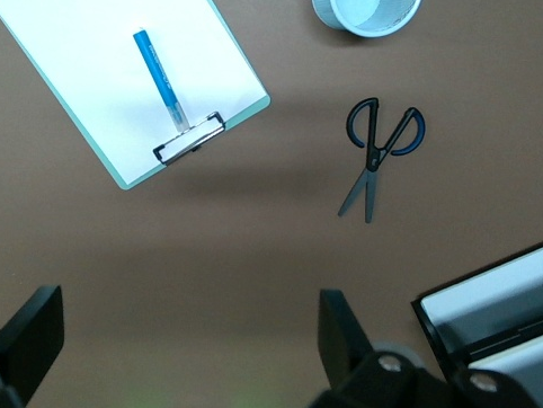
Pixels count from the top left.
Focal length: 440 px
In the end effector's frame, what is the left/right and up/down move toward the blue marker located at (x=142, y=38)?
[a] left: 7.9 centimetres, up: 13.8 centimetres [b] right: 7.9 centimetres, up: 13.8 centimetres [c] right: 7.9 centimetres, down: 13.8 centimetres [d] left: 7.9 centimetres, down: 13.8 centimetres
[a] left: 7.9 centimetres, up: 13.8 centimetres
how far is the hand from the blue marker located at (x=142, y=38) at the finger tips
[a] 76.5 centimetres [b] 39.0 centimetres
[b] 39.0 centimetres
